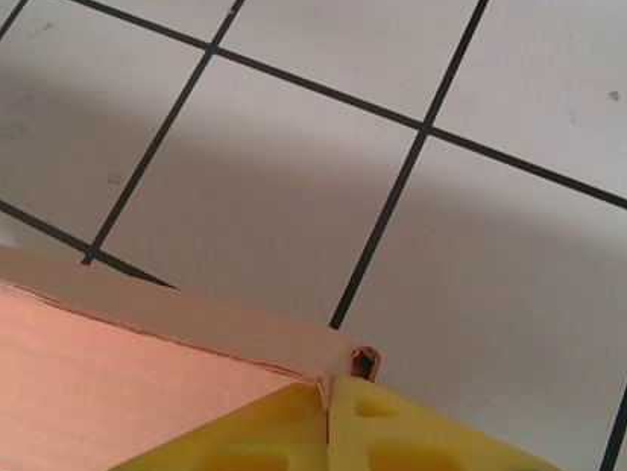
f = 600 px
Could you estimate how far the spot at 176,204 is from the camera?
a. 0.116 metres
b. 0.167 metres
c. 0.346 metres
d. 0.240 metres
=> d
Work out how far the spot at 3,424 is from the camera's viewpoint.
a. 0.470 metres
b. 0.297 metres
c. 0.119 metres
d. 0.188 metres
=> c
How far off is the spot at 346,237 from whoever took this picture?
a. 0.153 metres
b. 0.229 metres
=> b
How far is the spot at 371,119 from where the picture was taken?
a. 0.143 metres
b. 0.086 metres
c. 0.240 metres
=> c
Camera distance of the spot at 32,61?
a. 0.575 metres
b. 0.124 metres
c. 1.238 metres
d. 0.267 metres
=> d
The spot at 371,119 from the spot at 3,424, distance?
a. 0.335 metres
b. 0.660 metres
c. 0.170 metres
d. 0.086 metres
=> c
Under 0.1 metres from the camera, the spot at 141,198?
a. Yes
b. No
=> b
